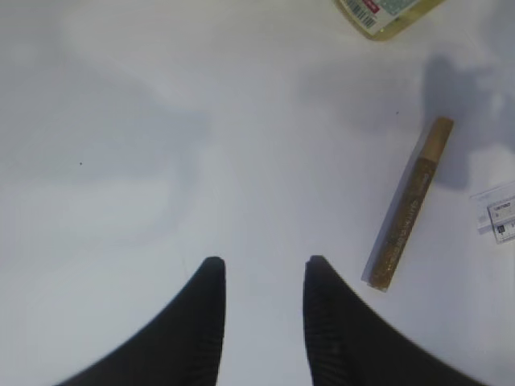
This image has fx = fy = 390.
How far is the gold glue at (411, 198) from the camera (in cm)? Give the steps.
Real size: about 13.0 cm
Endpoints: (375, 288), (445, 118)
Size in the image = sqrt((445 - 375)^2 + (288 - 118)^2) = 184 px
Depth = focal length * real size / size in the image = 390 * 13.0 / 184 = 27.6 cm
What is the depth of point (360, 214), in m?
0.287
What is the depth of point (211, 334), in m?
0.092
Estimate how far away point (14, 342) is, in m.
0.268
